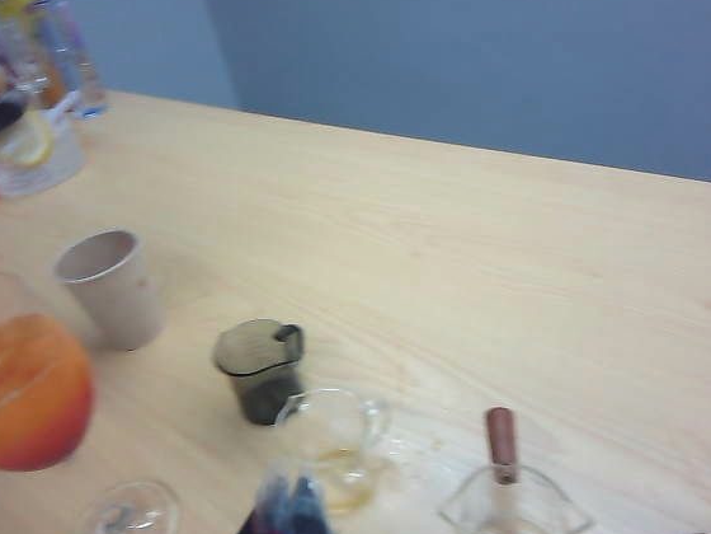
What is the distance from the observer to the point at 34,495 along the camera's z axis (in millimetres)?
427

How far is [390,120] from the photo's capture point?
199.6cm

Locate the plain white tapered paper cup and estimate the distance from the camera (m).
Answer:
[112, 286], 0.490 m

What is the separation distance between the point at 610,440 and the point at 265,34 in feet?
7.005

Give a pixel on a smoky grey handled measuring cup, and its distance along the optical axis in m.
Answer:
(260, 365), 0.442 m

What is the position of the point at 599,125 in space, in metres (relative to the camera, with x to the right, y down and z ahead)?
(0.635, -0.368, 1.517)

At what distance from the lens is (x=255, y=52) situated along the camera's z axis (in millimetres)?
2310

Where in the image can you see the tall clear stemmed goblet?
[13,394]

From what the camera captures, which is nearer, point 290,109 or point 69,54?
point 69,54

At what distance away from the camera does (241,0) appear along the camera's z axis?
2.188 m

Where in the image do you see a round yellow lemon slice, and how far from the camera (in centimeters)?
[26,145], 44.1 centimeters

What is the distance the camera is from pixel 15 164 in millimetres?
441

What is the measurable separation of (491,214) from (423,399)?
0.850 ft

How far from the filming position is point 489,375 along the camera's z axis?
449mm

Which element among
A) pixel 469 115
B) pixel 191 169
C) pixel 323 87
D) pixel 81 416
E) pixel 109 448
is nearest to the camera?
pixel 81 416

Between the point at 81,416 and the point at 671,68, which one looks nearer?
the point at 81,416

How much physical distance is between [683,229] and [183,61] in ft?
7.299

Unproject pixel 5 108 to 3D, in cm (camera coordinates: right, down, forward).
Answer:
(-26.0, -11.7, 42.6)

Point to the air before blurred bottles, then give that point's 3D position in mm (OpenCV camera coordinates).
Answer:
[22, 31], at (-574, -406, 987)

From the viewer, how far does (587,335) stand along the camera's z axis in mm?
466

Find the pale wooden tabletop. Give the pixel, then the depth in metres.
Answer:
[479,267], 0.555 metres

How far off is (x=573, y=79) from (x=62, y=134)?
121.1 cm

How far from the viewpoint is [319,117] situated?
2256 mm
